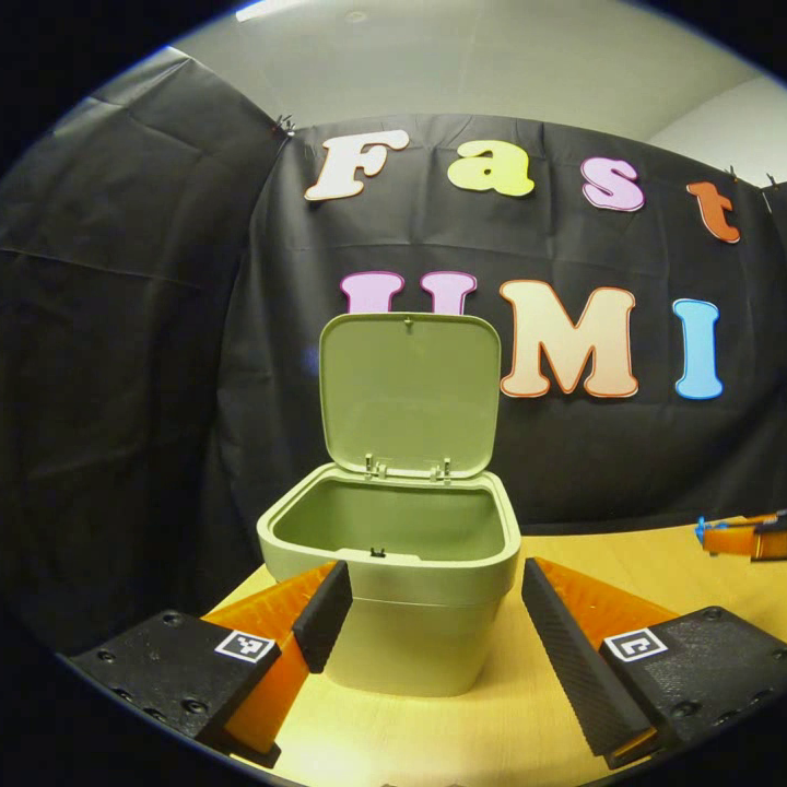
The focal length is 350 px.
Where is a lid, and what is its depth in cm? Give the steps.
Position in the image: (409, 362)
Edges: (320, 395), (498, 395)
Apparent span = 498 − 320 = 178 px
Physical span ≈ 18.1 cm
Distance = focal length × physical span ÷ apparent span = 350 × 18.1 ÷ 178 = 35.6 cm
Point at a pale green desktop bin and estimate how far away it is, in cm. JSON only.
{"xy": [403, 512], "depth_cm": 37.0}
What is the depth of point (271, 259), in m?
0.737
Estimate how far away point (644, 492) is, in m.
0.748
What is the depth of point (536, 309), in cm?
71.5
